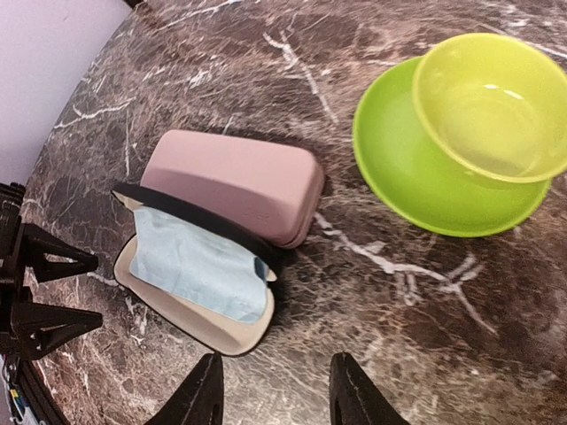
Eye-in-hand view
Please say if the blue cloth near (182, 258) is on the left or right of the tool.
Answer: left
Work out whether, in its camera frame, the gripper shifts up or down to point straight at the pink case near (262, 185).
Answer: up
Figure out the three-component gripper-frame offset to the green plate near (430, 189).
Answer: right by 4.1 inches, then up by 0.8 inches, then forward by 4.5 inches
Forward gap along the tool axis between gripper tips and the pink case?
Answer: 5.3 inches
